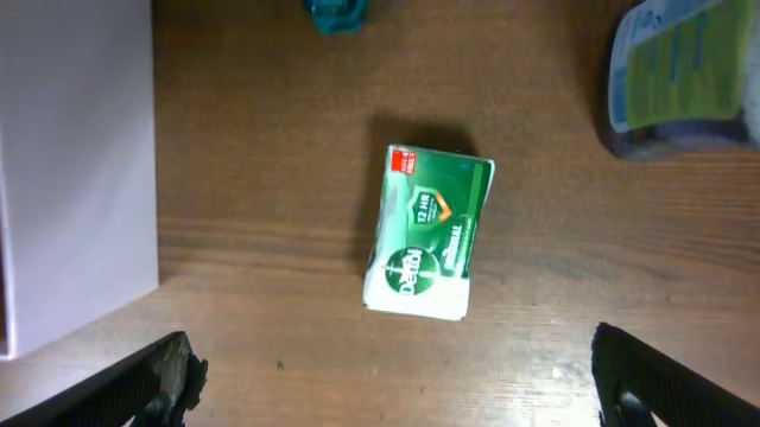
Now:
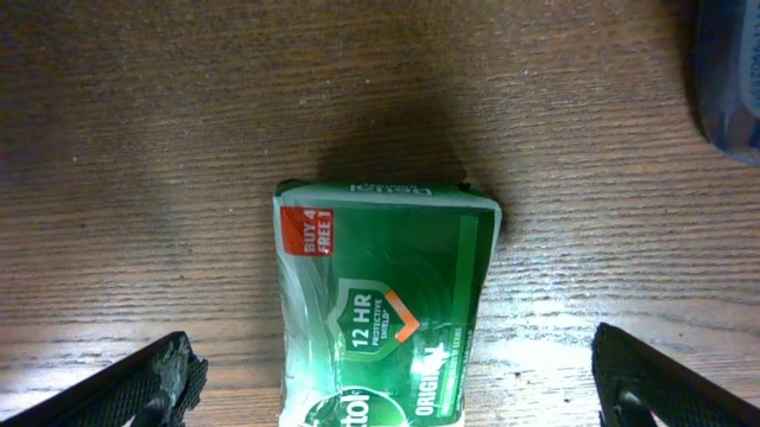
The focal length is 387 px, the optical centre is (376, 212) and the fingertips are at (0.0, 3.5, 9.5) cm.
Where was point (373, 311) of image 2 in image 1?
[429, 203]
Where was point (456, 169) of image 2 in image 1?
[474, 153]
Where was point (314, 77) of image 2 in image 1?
[407, 99]
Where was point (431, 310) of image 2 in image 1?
[457, 206]
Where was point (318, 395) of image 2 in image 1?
[396, 248]
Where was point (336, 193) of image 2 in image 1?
[418, 147]
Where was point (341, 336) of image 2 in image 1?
[412, 215]
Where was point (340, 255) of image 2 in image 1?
[417, 174]
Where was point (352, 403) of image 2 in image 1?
[412, 255]
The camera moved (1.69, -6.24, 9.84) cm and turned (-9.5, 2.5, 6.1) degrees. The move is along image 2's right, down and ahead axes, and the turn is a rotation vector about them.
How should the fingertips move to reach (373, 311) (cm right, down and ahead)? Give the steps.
Same point in image 1: (429, 203)
Lens distortion: small
Without the rotation = (429, 203) rotated by (9.5, -2.5, -6.1) degrees = (408, 133)
Shift in y = 133 - 311 = -178 px
Pixels from centre = 133 - 212 = -79 px
Depth = (focal length * move down - pixels from centre * move ahead) / shift = (387 * (-6.24) - (-79) * 9.84) / (-178) = (-2414.88 - (-777.36)) / (-178) = -1637.52 / (-178) = 9.2 cm
Right of the camera = (x - centre x) * depth / focal length = (373 - 376) * 9.2 / 387 = -0.1 cm
Down from the camera = (y - centre y) * depth / focal length = (311 - 212) * 9.2 / 387 = 2.4 cm
From the fingertips = (right, down, depth) - fingertips = (-0.1, 2.4, 9.2) - (0.0, 3.5, 9.5) = (-0.1, -1.1, -0.3) cm
Would closing now pinch that exact spot? maybe
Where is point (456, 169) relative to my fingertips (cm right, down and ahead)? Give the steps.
Same point in image 1: (474, 153)
Lens distortion: small
Without the rotation = (474, 153) rotated by (9.5, -2.5, -6.1) degrees = (449, 76)
Shift in y = 76 - 169 = -93 px
Pixels from centre = 76 - 212 = -136 px
Depth = (focal length * move down - pixels from centre * move ahead) / shift = (387 * (-6.24) - (-136) * 9.84) / (-93) = (-2414.88 - (-1338.24)) / (-93) = -1076.64 / (-93) = 11.6 cm
Right of the camera = (x - centre x) * depth / focal length = (456 - 376) * 11.6 / 387 = 2.4 cm
Down from the camera = (y - centre y) * depth / focal length = (169 - 212) * 11.6 / 387 = -1.3 cm
From the fingertips = (right, down, depth) - fingertips = (2.4, -1.3, 11.6) - (0.0, 3.5, 9.5) = (2.4, -4.8, 2.1) cm
Would closing now pinch that exact spot? no
